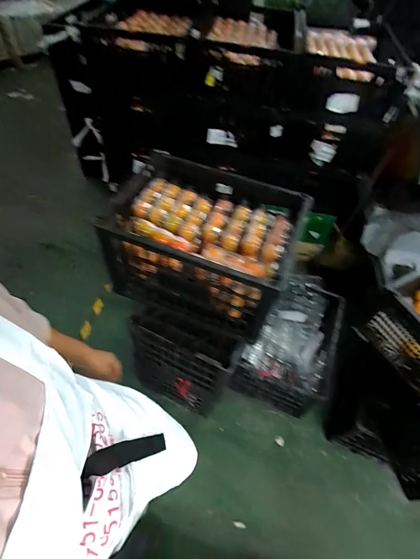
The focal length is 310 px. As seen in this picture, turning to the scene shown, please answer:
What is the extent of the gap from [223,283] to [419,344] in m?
0.51

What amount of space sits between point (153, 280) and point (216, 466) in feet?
2.72

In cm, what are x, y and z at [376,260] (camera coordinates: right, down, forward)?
(91.8, -10.4, 169.3)

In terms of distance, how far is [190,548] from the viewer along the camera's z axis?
1.03 metres

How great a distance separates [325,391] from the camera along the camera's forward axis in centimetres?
112.8

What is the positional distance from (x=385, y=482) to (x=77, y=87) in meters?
2.55

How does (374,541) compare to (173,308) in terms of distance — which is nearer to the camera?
(173,308)

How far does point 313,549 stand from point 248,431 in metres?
0.42

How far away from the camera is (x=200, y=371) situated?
3.147 ft

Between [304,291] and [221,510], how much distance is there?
3.082 feet

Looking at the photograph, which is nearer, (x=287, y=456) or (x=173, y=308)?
(x=173, y=308)

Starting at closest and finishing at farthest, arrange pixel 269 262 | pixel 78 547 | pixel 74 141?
pixel 78 547 < pixel 269 262 < pixel 74 141

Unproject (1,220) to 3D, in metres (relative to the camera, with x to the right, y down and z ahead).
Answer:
(-1.397, -0.392, 2.050)

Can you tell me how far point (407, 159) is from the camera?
138.3 centimetres

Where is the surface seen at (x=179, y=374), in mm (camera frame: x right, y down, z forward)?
(-103, 325, 1047)

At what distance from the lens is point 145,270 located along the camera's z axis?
0.84 meters

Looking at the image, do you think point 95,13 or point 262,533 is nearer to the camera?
point 262,533

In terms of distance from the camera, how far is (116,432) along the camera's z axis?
46.2 centimetres

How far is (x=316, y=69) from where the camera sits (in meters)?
1.10

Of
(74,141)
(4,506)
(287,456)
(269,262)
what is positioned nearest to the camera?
(4,506)

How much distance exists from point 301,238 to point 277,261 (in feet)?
3.41

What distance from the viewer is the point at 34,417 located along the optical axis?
0.771ft

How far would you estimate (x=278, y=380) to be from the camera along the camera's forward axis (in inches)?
46.94
